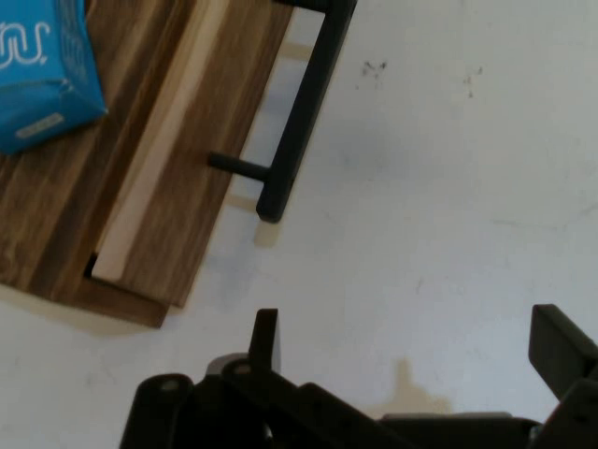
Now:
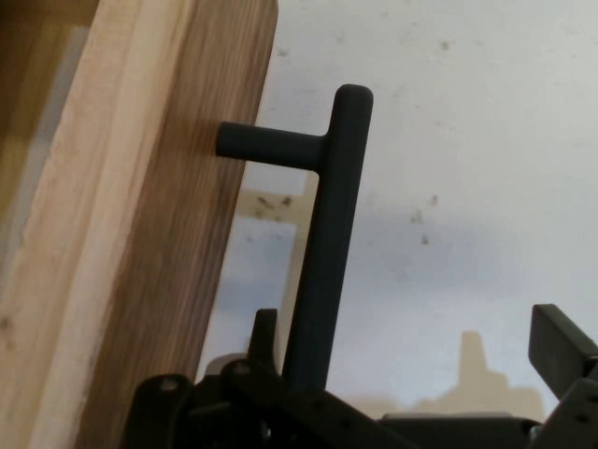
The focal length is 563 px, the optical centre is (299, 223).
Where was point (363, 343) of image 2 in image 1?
[422, 153]
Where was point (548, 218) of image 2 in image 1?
[553, 88]
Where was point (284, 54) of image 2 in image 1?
out of view
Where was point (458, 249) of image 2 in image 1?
[491, 102]
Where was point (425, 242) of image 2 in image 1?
[471, 97]
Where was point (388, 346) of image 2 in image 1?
[437, 155]
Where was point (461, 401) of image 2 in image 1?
[478, 189]
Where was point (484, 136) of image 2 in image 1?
[520, 34]
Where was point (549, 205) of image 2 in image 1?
[555, 80]
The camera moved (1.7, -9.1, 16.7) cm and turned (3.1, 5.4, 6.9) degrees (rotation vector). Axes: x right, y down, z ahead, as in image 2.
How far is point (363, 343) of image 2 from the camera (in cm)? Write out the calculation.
Match in image 1: (422, 153)
Lens distortion: small
With the camera's turn undone = (422, 153) rotated by (-3.1, -5.4, -6.9) degrees = (360, 174)
Shift in y = 174 - 343 = -169 px
Pixels from centre = 174 - 223 = -49 px
Depth = (focal length * move down - pixels from centre * move ahead) / shift = (563 * (-9.1) - (-49) * 16.7) / (-169) = (-5123.3 - (-818.3)) / (-169) = -4305 / (-169) = 25.5 cm
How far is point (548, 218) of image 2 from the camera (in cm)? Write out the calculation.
Match in image 1: (553, 88)
Lens distortion: small
With the camera's turn undone = (553, 88) rotated by (-3.1, -5.4, -6.9) degrees = (474, 99)
Shift in y = 99 - 218 = -119 px
Pixels from centre = 99 - 223 = -124 px
Depth = (focal length * move down - pixels from centre * move ahead) / shift = (563 * (-9.1) - (-124) * 16.7) / (-119) = (-5123.3 - (-2070.8)) / (-119) = -3052.5 / (-119) = 25.7 cm
